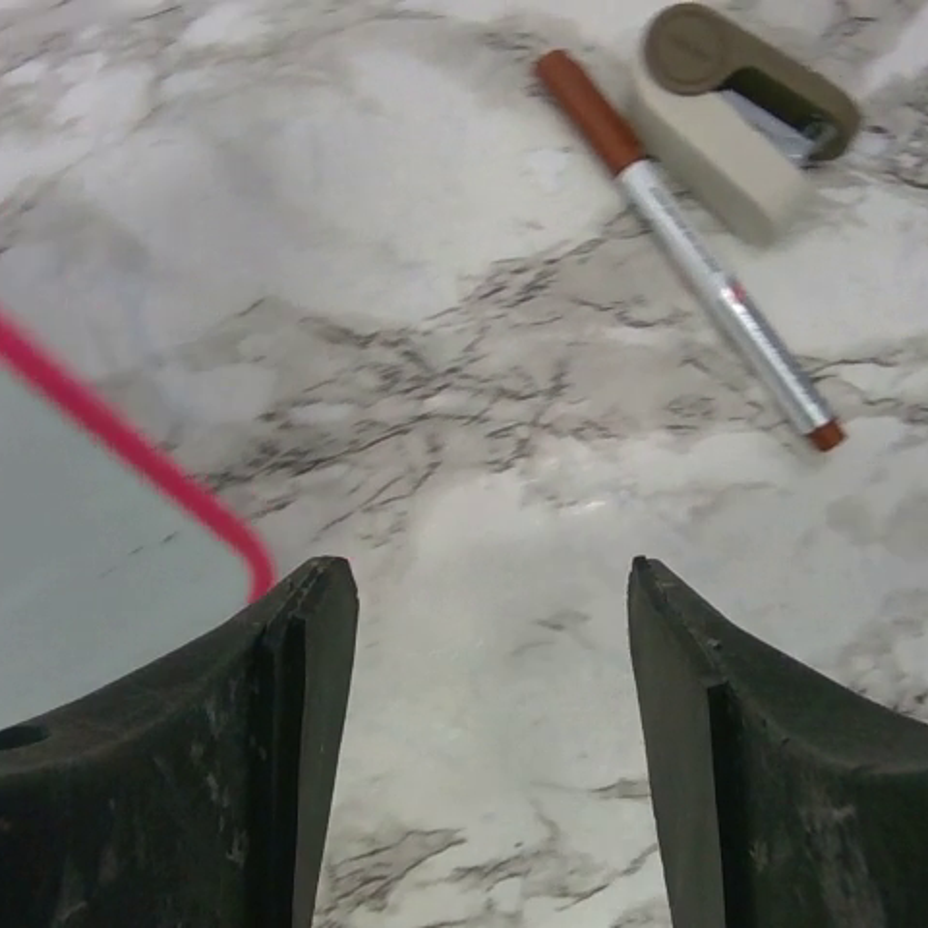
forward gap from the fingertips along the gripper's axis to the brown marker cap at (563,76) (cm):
16.4
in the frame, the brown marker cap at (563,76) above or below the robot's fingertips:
above
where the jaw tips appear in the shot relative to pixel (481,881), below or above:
above
